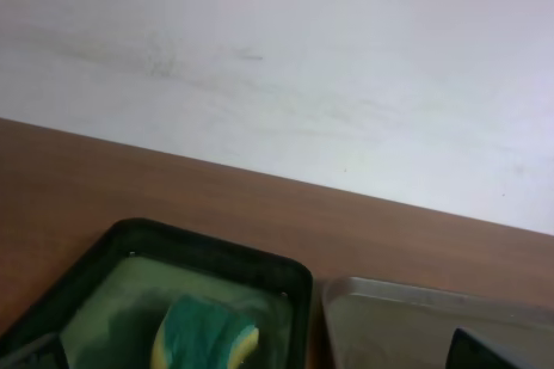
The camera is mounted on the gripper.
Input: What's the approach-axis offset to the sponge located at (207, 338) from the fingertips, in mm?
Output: Looks like 160 mm.
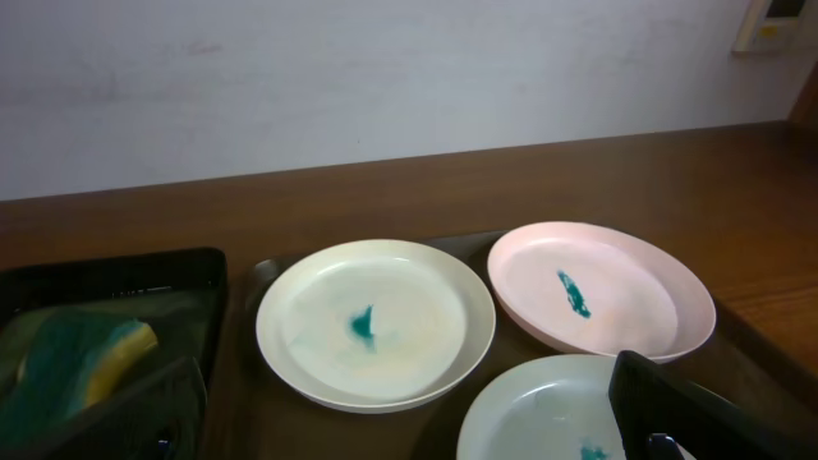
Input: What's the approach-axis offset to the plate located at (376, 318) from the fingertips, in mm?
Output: Looks like 209 mm.
